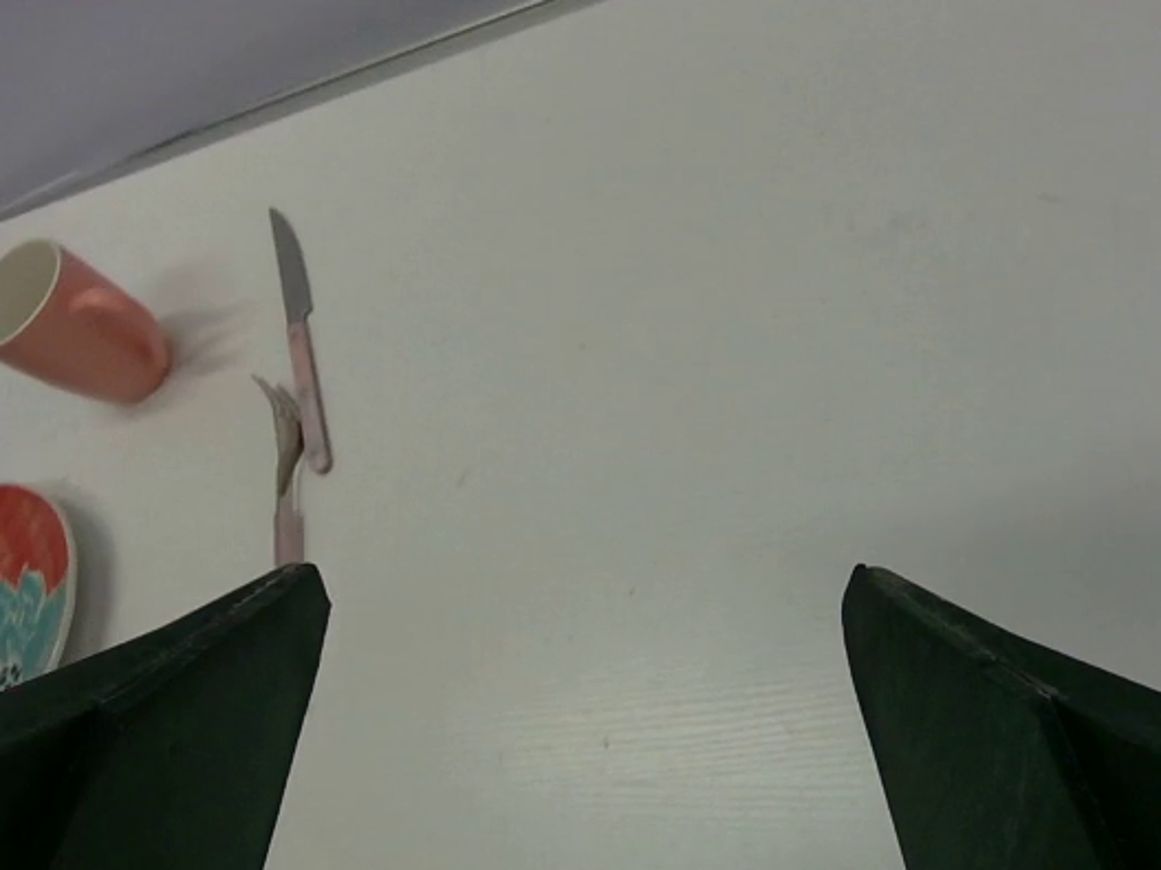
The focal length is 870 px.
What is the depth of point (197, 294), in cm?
62.2
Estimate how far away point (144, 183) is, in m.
0.713
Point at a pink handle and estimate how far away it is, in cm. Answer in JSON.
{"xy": [128, 322], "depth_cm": 55.2}
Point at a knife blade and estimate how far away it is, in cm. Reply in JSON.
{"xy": [285, 238], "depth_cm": 60.5}
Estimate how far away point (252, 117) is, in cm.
70.2
